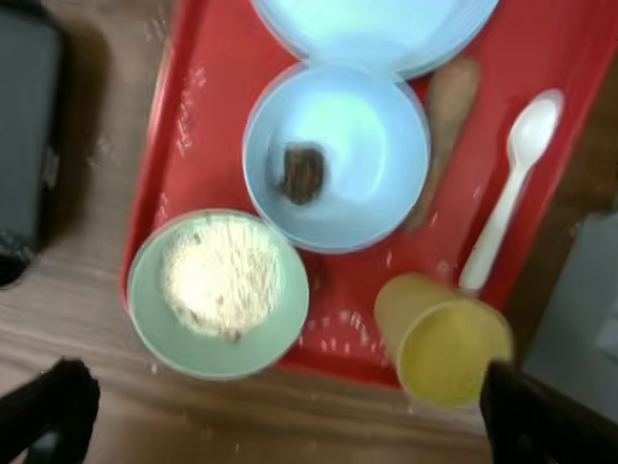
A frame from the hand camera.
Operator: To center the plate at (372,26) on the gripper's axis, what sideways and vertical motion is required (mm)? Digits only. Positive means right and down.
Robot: (57, -74)
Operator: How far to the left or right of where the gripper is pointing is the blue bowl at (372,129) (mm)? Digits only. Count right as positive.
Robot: 58
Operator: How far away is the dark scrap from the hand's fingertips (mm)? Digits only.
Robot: 210
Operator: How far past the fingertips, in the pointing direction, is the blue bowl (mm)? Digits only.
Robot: 225
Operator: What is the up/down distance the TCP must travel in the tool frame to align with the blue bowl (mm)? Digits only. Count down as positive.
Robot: -8
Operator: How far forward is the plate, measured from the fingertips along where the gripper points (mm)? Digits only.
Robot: 250
